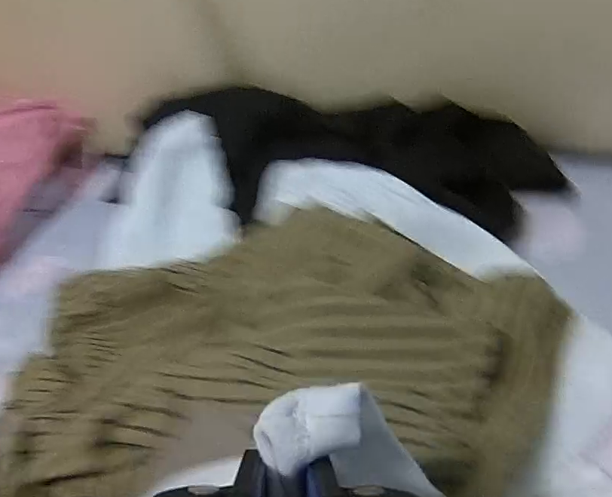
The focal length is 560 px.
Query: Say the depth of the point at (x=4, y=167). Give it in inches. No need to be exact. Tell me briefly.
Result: Looks like 26 inches.
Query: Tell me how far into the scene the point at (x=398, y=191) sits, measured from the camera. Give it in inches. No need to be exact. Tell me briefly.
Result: The depth is 17 inches.
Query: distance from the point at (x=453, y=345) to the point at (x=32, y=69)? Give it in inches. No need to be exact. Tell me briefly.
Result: 28 inches or so.
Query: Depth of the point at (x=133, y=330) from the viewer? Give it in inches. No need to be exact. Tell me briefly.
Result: It's roughly 18 inches from the lens.
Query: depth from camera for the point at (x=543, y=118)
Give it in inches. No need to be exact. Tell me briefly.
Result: 19 inches, roughly.
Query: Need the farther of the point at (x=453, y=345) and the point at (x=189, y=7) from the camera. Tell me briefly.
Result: The more distant is the point at (x=189, y=7).
